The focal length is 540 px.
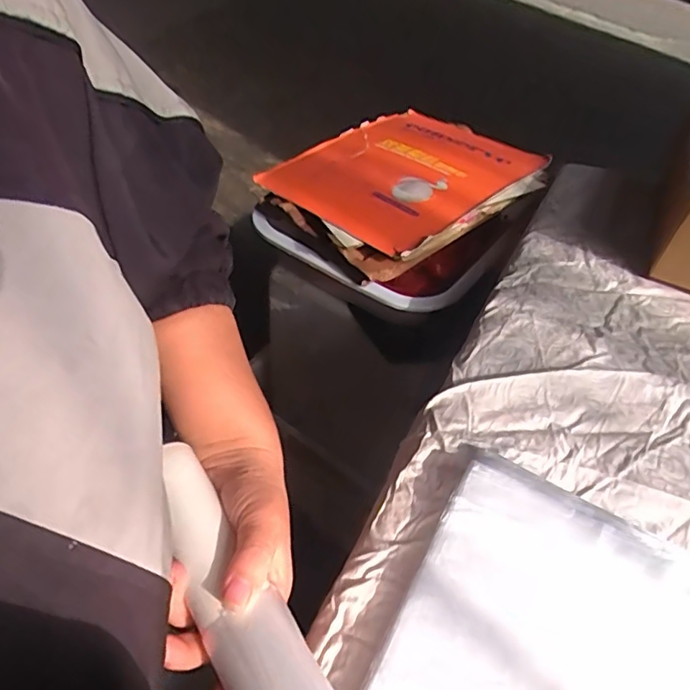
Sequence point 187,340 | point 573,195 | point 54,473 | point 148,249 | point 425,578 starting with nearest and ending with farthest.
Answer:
point 54,473, point 148,249, point 425,578, point 187,340, point 573,195

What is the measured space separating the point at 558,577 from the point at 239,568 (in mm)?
186

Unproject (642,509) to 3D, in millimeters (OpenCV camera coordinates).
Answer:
(194, 107, 355)

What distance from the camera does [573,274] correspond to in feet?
1.717

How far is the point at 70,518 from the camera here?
196 mm

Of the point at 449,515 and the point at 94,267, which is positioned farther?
the point at 449,515

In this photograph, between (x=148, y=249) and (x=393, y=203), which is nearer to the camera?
(x=148, y=249)

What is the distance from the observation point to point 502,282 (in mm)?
523

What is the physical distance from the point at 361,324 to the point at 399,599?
0.399 m

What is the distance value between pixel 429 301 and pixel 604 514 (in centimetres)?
29.0

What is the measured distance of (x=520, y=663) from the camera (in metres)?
0.288

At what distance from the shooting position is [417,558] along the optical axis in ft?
1.066

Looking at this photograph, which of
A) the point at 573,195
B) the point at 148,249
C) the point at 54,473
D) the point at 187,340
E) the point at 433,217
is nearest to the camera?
the point at 54,473

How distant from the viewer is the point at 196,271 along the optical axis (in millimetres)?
351

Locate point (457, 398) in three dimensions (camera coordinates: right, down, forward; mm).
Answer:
(87, 41, 419)

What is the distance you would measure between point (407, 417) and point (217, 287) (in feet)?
1.270

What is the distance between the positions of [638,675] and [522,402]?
183 millimetres

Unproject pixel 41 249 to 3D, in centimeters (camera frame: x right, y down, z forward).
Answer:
(-10.8, -3.4, 19.3)

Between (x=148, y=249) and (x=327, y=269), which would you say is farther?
(x=327, y=269)

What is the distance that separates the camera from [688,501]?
0.359 metres

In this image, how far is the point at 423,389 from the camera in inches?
25.58

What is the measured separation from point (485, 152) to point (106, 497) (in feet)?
2.199

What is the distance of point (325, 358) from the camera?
744 mm
